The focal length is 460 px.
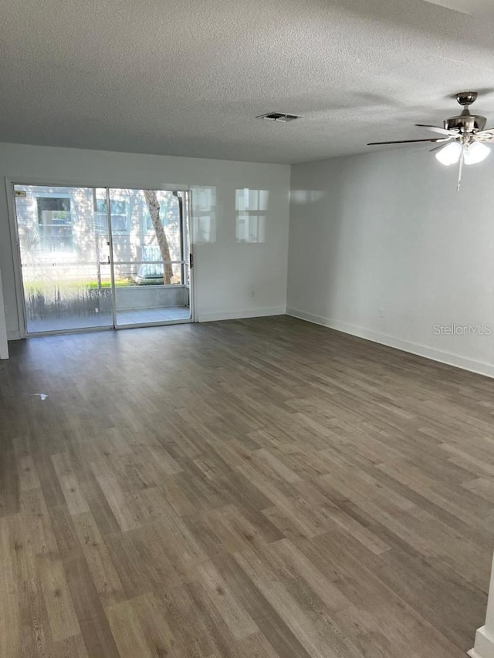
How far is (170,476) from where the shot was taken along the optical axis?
2.93 metres

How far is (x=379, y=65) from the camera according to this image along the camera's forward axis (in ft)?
9.04

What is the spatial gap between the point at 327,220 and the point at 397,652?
606cm

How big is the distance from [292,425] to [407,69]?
2.59 m

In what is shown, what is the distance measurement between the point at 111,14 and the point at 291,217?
5900 millimetres

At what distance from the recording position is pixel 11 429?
3557 millimetres

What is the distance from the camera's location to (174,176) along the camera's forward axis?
6.89 metres

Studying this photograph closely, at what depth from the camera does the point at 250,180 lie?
7.45 m

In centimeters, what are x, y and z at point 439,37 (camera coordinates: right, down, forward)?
(98, -148, 235)

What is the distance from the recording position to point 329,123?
4.36 meters

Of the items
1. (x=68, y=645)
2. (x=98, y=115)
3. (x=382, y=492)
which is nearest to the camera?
(x=68, y=645)

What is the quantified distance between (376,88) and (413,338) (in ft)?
11.1

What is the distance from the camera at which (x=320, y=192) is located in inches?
280

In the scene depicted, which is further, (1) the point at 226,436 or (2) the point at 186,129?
(2) the point at 186,129

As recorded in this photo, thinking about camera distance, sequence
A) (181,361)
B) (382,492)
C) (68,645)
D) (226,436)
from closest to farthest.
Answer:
(68,645)
(382,492)
(226,436)
(181,361)

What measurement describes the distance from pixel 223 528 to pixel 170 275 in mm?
5477

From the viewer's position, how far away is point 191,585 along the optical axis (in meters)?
2.03

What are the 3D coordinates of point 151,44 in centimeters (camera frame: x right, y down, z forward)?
(-51, -154, 249)

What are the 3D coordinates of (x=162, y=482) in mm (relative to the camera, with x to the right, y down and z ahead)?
(-521, 947, 2852)

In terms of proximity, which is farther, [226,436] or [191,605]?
[226,436]

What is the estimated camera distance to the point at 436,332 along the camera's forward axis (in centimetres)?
549

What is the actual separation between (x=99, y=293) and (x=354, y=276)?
373 centimetres

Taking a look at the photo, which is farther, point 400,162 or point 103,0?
point 400,162
